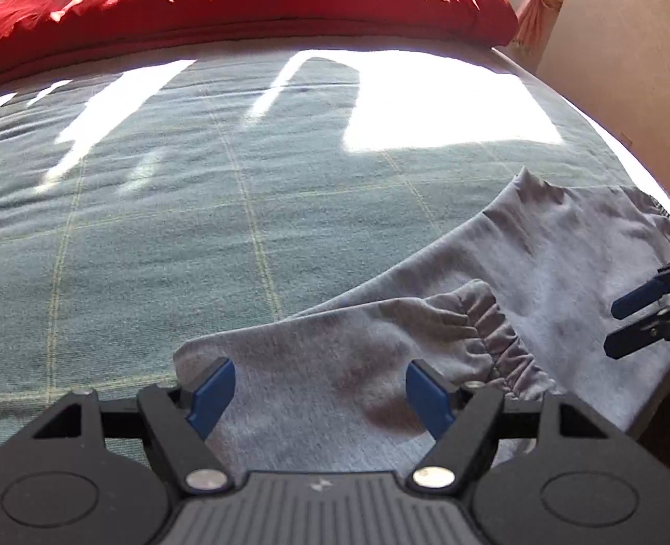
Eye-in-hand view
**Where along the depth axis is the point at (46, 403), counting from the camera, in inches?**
Approx. 7.0 inches.

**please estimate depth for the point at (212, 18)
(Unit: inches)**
Approx. 23.5 inches.

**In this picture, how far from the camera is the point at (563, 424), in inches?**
Approx. 3.1 inches.

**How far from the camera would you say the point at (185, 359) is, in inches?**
Approx. 7.8 inches.

